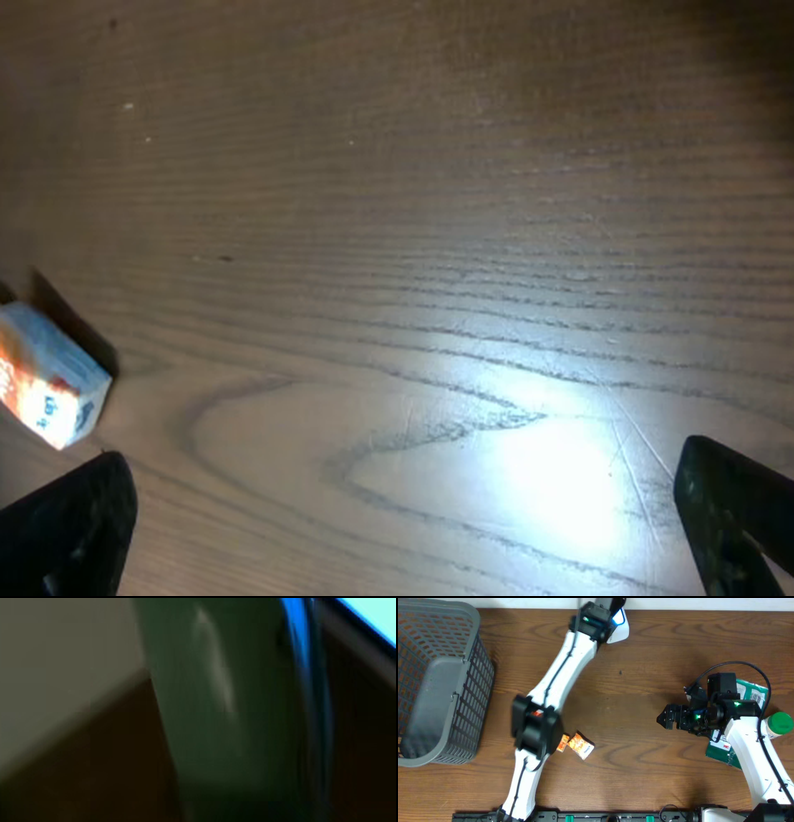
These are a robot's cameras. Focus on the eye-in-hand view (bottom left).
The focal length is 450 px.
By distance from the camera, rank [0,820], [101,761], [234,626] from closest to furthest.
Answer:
[234,626]
[101,761]
[0,820]

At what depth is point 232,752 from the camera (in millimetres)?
61

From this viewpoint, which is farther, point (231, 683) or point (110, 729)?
point (110, 729)

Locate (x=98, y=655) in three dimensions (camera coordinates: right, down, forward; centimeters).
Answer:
(-7.3, -4.1, 35.3)

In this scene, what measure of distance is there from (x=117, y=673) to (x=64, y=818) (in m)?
0.13

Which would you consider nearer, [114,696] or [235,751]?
[235,751]

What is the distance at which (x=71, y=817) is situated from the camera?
39.1cm

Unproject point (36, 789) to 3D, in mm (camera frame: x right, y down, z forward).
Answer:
(-137, 68, 421)

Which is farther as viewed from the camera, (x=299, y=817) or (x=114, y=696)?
(x=114, y=696)

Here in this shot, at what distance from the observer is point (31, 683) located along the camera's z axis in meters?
0.36

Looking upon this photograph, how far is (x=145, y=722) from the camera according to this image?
1.197 ft

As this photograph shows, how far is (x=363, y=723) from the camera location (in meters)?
0.27

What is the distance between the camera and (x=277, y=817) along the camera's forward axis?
62 mm

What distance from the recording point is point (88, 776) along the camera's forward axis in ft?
1.28

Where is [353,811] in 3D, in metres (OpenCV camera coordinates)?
(0.093, 0.061, 0.260)

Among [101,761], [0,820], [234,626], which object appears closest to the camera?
[234,626]

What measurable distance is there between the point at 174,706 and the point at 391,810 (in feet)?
0.74

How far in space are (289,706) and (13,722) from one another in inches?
14.73

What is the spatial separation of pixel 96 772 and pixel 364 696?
22.5cm

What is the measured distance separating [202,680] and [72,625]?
0.28 metres

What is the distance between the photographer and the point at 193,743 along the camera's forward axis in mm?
63

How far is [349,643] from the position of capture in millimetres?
206

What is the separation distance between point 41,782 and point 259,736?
15.38 inches
